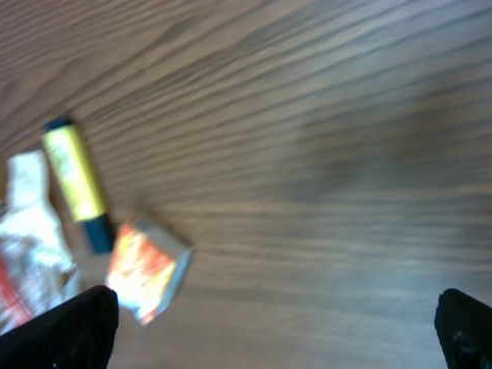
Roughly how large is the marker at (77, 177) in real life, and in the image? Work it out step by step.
Physical span ≈ 11.3 cm
Edges: (54, 120), (107, 252)
Apparent span = √((107 − 54)² + (252 − 120)²) = 142 px
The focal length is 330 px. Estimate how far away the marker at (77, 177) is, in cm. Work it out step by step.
Distance from the camera = focal length × physical span ÷ apparent span = 330 × 11.3 ÷ 142 = 26.3 cm
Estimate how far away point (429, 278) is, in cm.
19.7
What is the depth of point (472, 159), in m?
0.169
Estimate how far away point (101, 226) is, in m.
0.274
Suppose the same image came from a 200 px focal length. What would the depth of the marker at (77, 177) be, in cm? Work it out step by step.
Distance from the camera = focal length × physical span ÷ apparent span = 200 × 11.3 ÷ 142 = 15.9 cm
